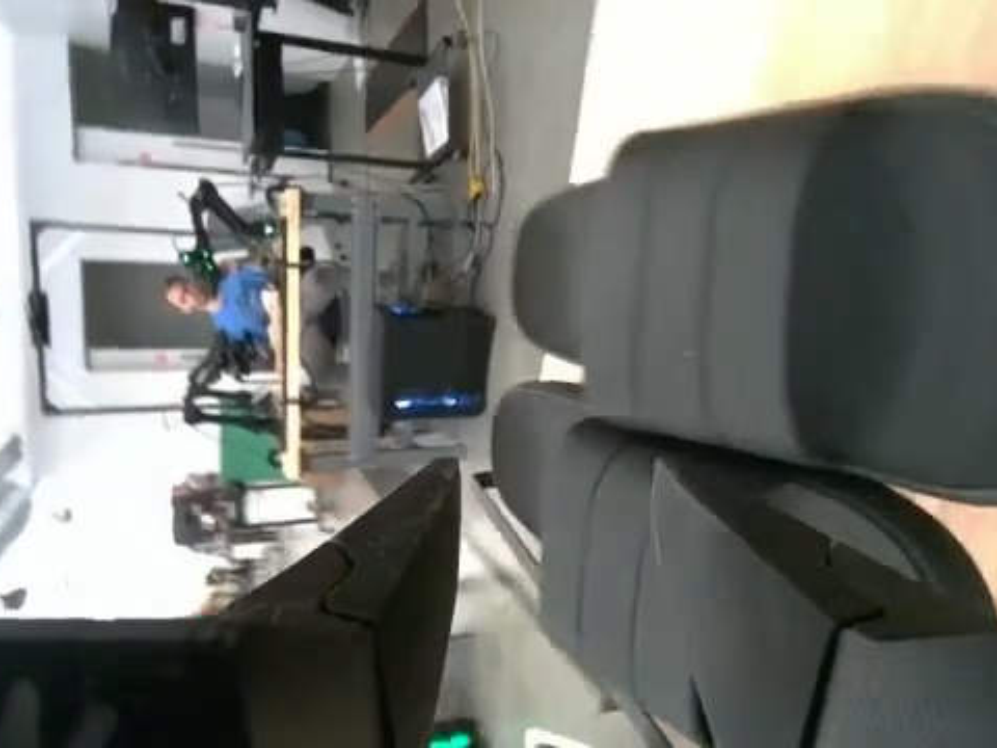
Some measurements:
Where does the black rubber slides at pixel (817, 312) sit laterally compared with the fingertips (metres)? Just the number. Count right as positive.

0.060

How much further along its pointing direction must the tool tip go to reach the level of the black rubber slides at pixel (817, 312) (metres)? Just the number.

0.045

